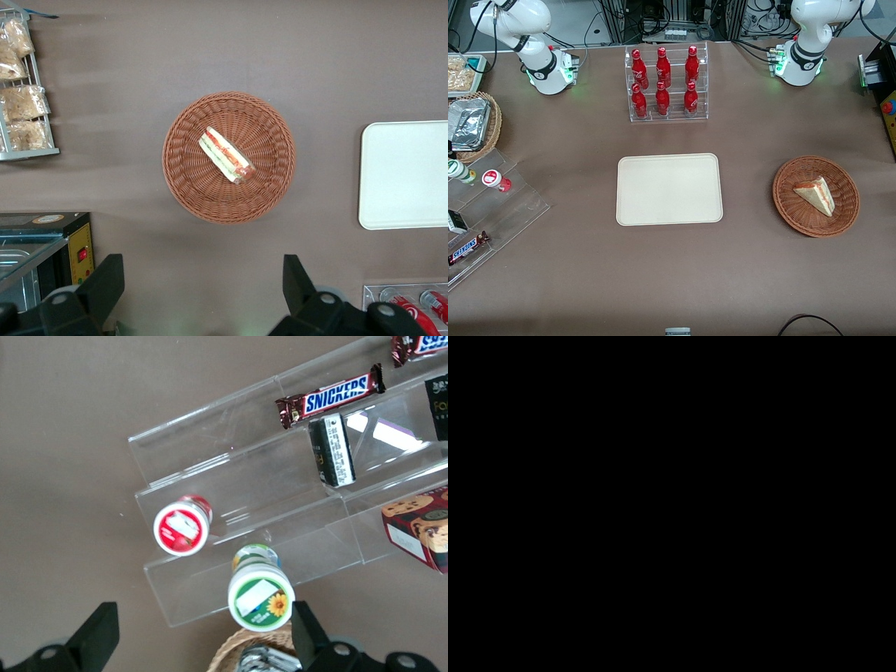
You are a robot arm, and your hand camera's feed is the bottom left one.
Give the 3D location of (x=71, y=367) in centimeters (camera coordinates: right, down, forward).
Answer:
(-23.2, -20.7, 44.6)

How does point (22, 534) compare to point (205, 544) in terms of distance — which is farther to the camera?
point (22, 534)

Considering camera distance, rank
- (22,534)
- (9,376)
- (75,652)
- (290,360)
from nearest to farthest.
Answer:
(75,652) → (290,360) → (9,376) → (22,534)

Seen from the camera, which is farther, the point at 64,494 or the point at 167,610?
the point at 64,494

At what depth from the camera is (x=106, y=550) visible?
0.491m

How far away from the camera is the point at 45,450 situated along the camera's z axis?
470 mm

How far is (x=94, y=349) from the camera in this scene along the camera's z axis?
44.0cm

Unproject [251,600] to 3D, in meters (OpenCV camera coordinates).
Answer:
(0.023, 0.079, 0.243)

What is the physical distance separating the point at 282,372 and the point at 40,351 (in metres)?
0.366

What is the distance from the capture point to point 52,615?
51.7 cm

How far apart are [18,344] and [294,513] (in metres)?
0.479

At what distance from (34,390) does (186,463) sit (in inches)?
10.32

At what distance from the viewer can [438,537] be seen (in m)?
0.227

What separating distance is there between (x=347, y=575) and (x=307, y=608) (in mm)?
390

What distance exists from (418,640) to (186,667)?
0.391 m

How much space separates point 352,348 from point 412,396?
0.111 m

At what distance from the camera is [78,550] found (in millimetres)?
494

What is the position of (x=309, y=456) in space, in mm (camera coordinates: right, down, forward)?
(126, -70, 437)

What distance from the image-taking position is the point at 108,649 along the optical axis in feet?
0.418

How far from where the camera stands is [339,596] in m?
0.480

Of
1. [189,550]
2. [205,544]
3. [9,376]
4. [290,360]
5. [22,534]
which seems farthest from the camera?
[22,534]

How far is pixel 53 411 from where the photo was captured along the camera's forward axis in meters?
0.458

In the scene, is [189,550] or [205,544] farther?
[205,544]
